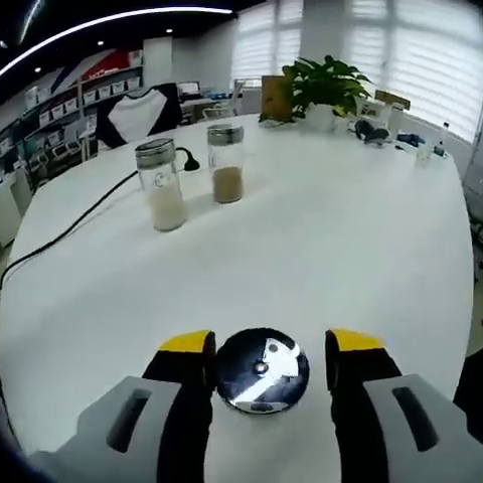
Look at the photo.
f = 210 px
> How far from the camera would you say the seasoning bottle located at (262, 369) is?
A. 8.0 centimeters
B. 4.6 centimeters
A.
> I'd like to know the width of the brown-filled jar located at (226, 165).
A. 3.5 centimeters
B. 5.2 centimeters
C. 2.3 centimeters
B.
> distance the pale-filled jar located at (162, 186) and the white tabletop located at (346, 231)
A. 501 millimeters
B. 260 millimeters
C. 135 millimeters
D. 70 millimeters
B.
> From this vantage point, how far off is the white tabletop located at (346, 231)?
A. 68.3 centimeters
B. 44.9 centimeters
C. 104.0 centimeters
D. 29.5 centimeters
D.
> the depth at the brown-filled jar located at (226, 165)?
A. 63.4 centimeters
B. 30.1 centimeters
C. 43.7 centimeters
B.
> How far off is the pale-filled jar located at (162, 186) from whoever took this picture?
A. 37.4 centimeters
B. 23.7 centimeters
B.
